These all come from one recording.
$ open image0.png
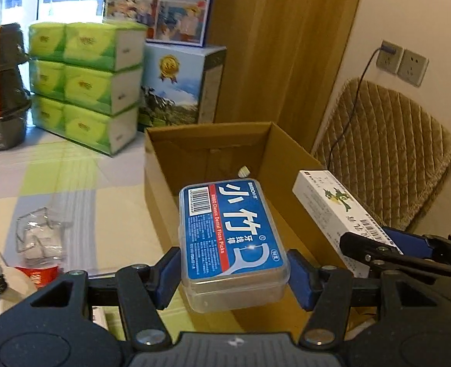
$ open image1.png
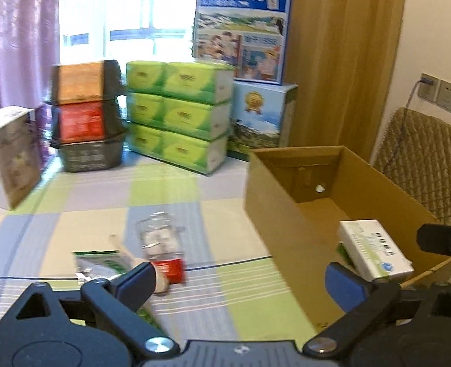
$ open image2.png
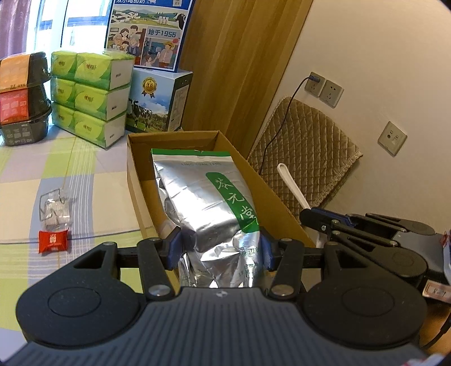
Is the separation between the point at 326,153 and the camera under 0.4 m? no
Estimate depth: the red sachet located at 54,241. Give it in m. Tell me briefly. Looks like 0.269 m.
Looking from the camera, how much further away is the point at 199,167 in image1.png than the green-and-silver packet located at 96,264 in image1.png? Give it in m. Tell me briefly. About 0.298 m further away.
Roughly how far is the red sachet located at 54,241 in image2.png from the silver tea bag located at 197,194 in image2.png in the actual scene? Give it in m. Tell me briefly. approx 0.321 m
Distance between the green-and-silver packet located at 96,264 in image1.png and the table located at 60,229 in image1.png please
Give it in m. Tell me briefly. roughly 0.170 m
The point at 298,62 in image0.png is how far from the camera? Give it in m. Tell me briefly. It's roughly 0.799 m from the lens.
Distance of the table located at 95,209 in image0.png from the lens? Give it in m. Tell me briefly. 0.418 m.
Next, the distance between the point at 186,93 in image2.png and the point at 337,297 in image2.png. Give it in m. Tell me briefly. Around 0.645 m.
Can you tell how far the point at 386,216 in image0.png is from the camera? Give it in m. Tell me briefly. Around 0.695 m.
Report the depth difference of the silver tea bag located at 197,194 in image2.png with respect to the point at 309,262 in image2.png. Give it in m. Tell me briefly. Depth difference is 0.050 m.
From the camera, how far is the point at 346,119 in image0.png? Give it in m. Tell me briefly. Somewhere near 0.803 m.
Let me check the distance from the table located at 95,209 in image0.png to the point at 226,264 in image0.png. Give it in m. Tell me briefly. Just about 0.352 m.
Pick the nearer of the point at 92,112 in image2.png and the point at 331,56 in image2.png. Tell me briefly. The point at 92,112 in image2.png is the nearer one.
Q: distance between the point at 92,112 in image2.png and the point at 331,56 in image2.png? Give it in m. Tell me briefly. The distance is about 0.846 m.
